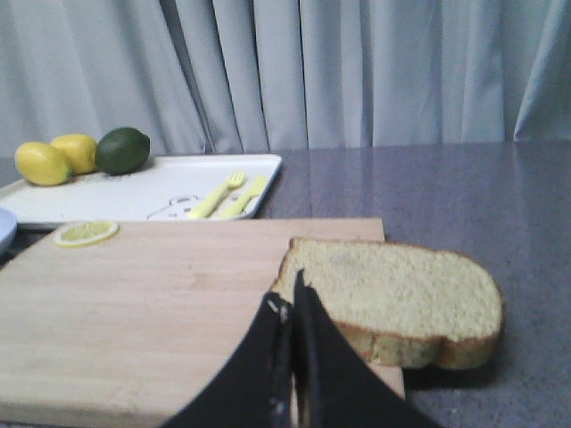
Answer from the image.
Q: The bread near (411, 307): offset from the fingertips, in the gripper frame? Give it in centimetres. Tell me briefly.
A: Move 7.2 cm right, 7.8 cm down and 12.6 cm forward.
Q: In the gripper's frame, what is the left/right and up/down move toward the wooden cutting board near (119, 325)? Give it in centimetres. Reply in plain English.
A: Needs 11.0 cm left and 10.5 cm down to point at the wooden cutting board near (119, 325).
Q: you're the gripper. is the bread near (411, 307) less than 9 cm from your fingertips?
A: no
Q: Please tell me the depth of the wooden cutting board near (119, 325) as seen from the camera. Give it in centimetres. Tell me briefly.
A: The wooden cutting board near (119, 325) sits about 28.9 cm away.
